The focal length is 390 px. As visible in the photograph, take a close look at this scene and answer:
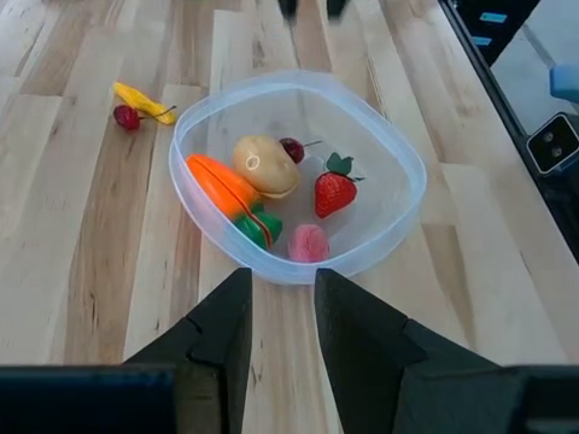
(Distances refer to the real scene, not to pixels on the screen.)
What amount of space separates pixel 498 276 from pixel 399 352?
301 mm

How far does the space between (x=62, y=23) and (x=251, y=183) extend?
302mm

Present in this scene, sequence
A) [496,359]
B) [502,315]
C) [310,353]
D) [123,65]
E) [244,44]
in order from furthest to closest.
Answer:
[244,44] > [123,65] > [502,315] > [496,359] > [310,353]

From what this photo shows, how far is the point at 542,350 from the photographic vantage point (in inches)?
11.68

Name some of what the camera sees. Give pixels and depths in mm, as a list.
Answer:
- orange carrot (222, 187): 266 mm
- tupperware (396, 157): 360 mm
- tan potato (264, 165): 284 mm
- strawberry (334, 192): 296 mm

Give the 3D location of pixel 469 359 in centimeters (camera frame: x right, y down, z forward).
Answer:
(2.8, 2.2, 6.3)

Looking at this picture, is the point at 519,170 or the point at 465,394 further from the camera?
the point at 519,170

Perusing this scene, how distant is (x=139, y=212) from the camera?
29.1 centimetres

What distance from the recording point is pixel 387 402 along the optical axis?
6.5 centimetres

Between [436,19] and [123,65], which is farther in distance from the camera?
[436,19]

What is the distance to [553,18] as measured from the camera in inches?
109.35

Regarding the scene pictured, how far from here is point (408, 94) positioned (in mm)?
438

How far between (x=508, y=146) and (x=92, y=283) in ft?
1.349

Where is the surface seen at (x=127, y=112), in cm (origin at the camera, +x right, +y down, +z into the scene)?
(-14.0, -9.0, 32.5)

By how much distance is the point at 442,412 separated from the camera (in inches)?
1.99

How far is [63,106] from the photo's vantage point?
1.090 ft

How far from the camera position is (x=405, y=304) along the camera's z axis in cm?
29.5

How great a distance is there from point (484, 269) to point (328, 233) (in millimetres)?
129
